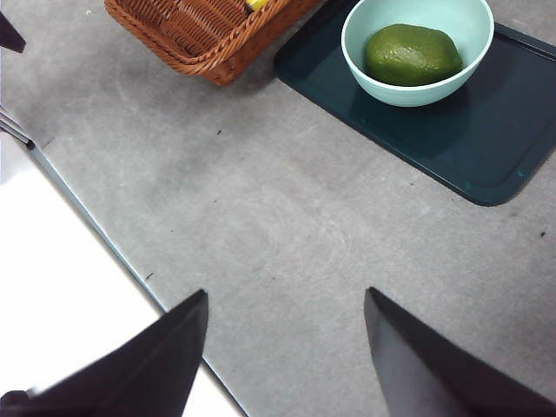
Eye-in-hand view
- In this frame, does nudging the gripper right put more distance between it and the teal bowl seen at (417,94)? Reply YES or NO.
- NO.
- Is moving left what the dark olive-green avocado seen at (412,55) must do to come in line with the stationary gripper? Reply YES or NO.
- YES.
- Would the fingertips overshoot the dark olive-green avocado seen at (412,55) if the gripper advanced 0.5 m? Reply YES or NO.
- YES.
